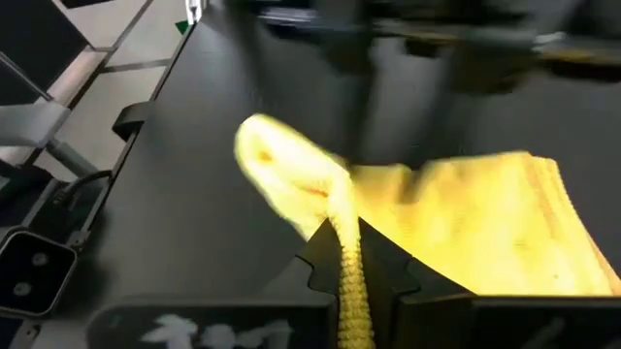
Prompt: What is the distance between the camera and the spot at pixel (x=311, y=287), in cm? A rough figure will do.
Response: 6 cm.

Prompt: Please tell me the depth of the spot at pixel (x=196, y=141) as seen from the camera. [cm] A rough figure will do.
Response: 26 cm.

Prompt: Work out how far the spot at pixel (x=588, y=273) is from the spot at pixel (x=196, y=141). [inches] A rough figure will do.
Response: 10 in.

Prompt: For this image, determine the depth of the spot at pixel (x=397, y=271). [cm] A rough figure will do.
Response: 7 cm.

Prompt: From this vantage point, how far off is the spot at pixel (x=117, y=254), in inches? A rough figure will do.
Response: 8 in.

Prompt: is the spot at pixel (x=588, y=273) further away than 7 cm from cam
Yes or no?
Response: Yes.

